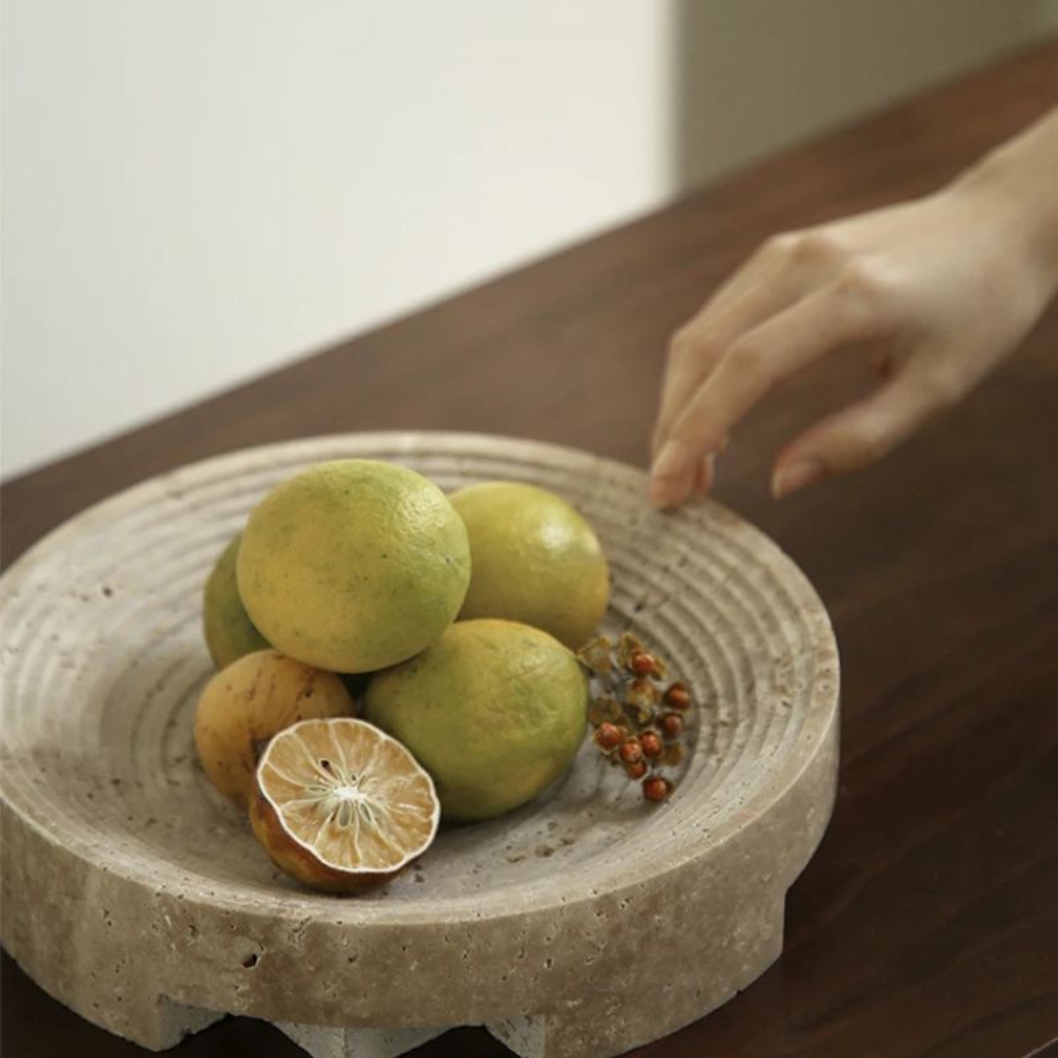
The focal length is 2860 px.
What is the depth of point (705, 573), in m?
0.869
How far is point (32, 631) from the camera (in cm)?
84.4
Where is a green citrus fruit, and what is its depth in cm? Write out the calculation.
Position in the image: (353, 565)
Endpoints: (240, 581), (467, 546)
Size in pixels = sqrt((467 - 240)^2 + (581 - 546)^2) = 230 px
Physical size: about 6.3 cm
Distance = focal length * physical size / size in pixels = 2860 * 6.3 / 230 = 78.3 cm
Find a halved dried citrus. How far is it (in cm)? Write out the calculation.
Position in the image: (341, 804)
Endpoints: (257, 778), (435, 833)
Size in pixels = sqrt((435 - 257)^2 + (833 - 778)^2) = 186 px
Physical size: about 4.9 cm
Distance = focal length * physical size / size in pixels = 2860 * 4.9 / 186 = 75.3 cm
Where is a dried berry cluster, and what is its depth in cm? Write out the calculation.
Position in the image: (636, 712)
Endpoints: (607, 636), (664, 799)
Size in pixels = sqrt((664 - 607)^2 + (799 - 636)^2) = 173 px
Physical size: about 4.9 cm
Distance = focal length * physical size / size in pixels = 2860 * 4.9 / 173 = 81.0 cm
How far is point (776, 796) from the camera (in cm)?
74.4
